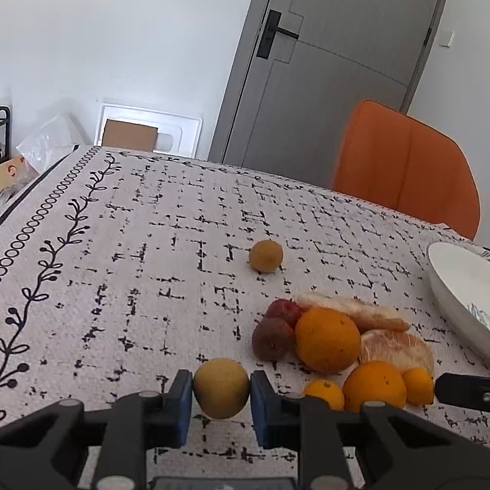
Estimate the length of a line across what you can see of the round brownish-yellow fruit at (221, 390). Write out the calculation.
True size ~ 2.4 cm
Opposite edges: (221, 358), (221, 419)
Apparent size = 419 - 358 = 61 px
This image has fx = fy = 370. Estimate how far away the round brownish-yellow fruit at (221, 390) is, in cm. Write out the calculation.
Distance from the camera = focal length * true size / apparent size = 370 * 2.4 / 61 = 14.6 cm
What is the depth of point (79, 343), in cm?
18.9
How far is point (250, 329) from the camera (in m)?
0.23
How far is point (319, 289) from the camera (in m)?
0.28
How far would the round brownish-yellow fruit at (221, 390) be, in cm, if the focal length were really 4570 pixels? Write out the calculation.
Distance from the camera = focal length * true size / apparent size = 4570 * 2.4 / 61 = 179.8 cm
